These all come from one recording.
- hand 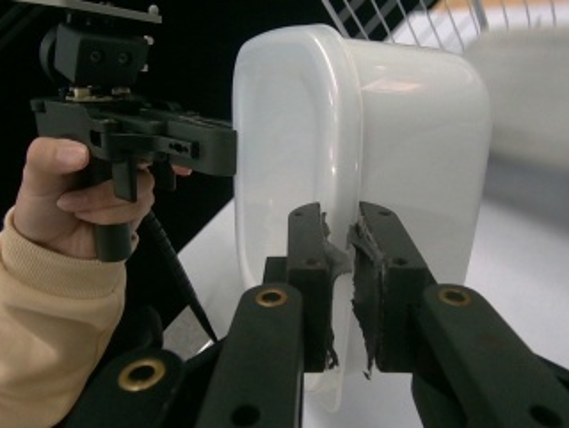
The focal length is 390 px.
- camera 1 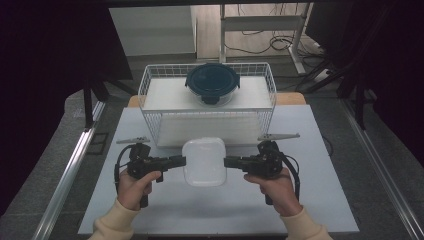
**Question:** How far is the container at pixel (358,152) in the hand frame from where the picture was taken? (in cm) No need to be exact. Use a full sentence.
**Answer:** The depth of the container at pixel (358,152) in the hand frame is 11 cm.

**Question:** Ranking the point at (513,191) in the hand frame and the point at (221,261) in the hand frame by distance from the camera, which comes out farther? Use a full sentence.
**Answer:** For the point at (513,191) in the hand frame versus the point at (221,261) in the hand frame, the deeper object is the point at (221,261) in the hand frame.

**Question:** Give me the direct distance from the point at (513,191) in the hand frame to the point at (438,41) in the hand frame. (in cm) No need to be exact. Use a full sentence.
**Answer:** distance from the point at (513,191) in the hand frame to the point at (438,41) in the hand frame is roughly 26 cm

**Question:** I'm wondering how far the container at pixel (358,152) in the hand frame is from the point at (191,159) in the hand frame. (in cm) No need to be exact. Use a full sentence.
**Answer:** The straight-line distance between the point at (191,159) in the hand frame and the container at pixel (358,152) in the hand frame is 12 cm.

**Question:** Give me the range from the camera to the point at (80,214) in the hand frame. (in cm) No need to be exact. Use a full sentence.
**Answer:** Along the camera's viewing axis, the point at (80,214) in the hand frame is 26 cm out.

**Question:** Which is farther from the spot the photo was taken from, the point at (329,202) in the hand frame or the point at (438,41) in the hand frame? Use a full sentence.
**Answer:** Of the point at (329,202) in the hand frame and the point at (438,41) in the hand frame, the more distant from the viewpoint is the point at (438,41) in the hand frame.

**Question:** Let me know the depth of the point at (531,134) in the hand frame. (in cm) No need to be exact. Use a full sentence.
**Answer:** Seen from the camera, the point at (531,134) in the hand frame lies at a depth of 30 cm.

